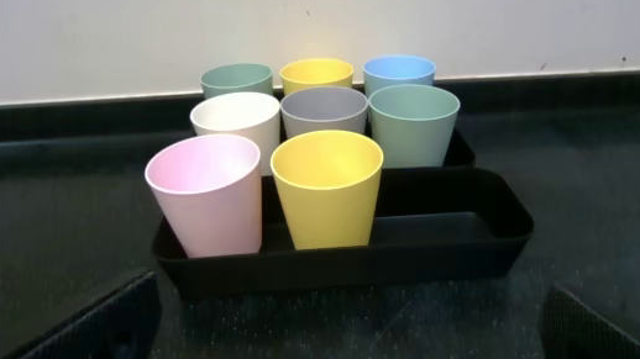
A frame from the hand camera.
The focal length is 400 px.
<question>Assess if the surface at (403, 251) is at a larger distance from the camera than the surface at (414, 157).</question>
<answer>No.</answer>
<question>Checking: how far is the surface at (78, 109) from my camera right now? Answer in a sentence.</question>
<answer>It's 0.493 meters away.</answer>
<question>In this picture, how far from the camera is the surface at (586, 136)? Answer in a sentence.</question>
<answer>I'd estimate 0.456 meters.</answer>
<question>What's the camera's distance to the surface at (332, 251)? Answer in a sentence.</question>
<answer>The surface at (332, 251) sits about 0.262 meters away.</answer>
